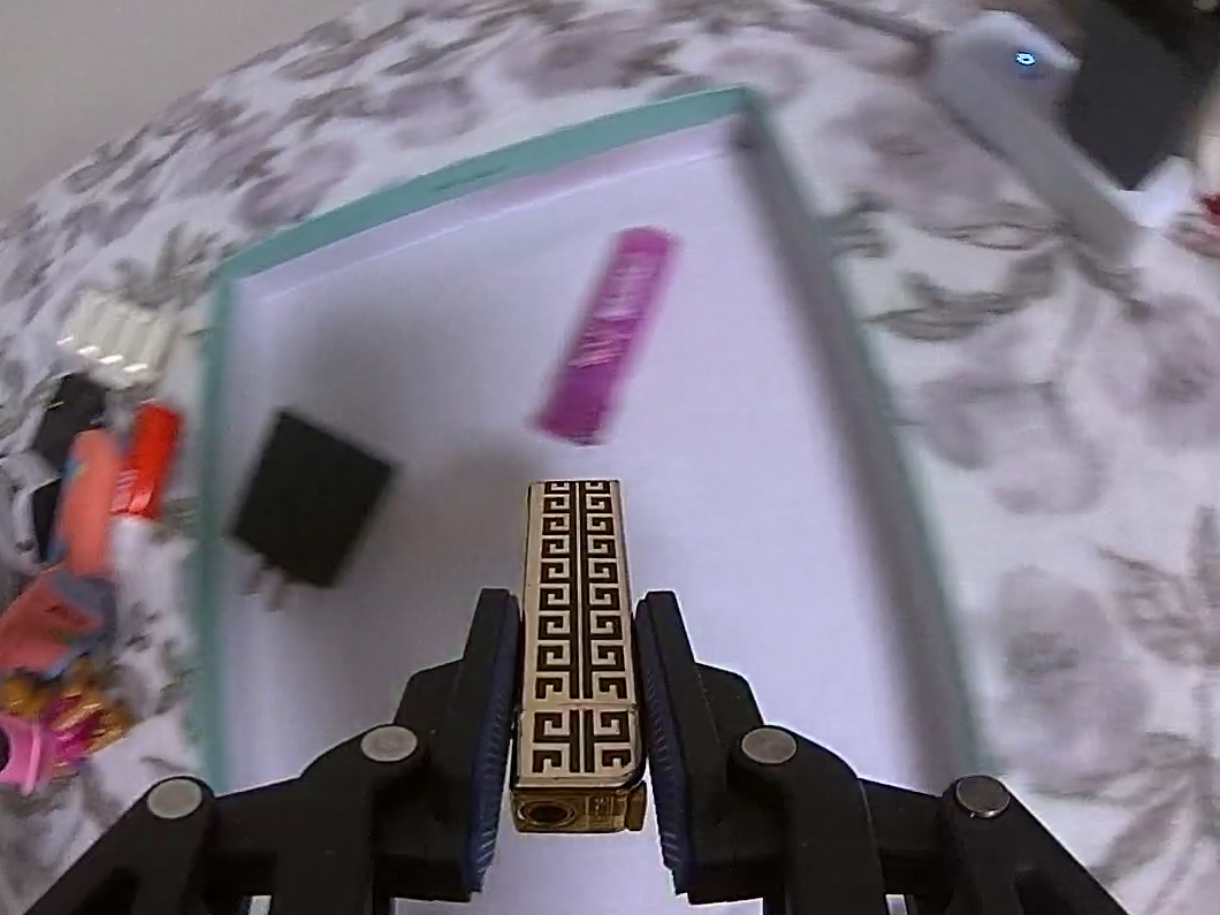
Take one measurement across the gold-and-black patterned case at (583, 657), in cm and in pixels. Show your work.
Real size ≈ 1.7 cm
Opposite edges: (524, 657), (632, 657)
Size in pixels = 632 - 524 = 108 px
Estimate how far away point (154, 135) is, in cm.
40.2
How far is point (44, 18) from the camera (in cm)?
33.4
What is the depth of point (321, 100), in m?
0.350
